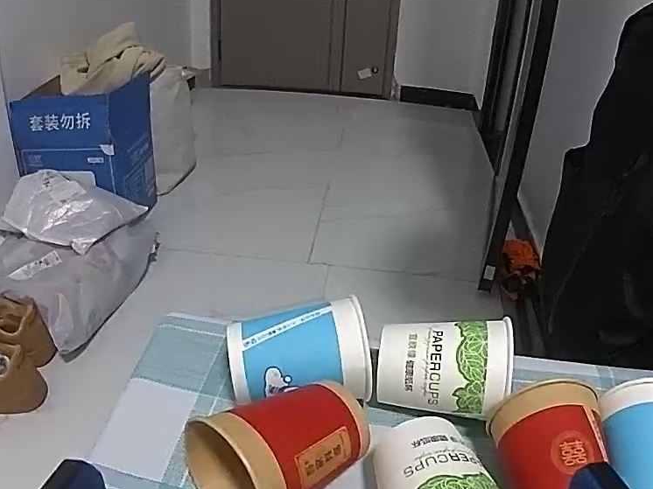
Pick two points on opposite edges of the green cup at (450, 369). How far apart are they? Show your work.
True size: about 8.2 cm
Opposite edges: (376, 369), (512, 369)
Size in pixels = 512 - 376 = 136 px
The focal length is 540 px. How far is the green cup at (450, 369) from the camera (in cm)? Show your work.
Depth = focal length * true size / size in pixels = 540 * 8.2 / 136 = 32.6 cm
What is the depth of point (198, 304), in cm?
110.6
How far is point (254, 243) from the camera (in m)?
1.31
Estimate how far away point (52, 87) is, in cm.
119.0
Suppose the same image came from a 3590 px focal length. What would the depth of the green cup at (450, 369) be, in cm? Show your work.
Depth = focal length * true size / size in pixels = 3590 * 8.2 / 136 = 216.5 cm
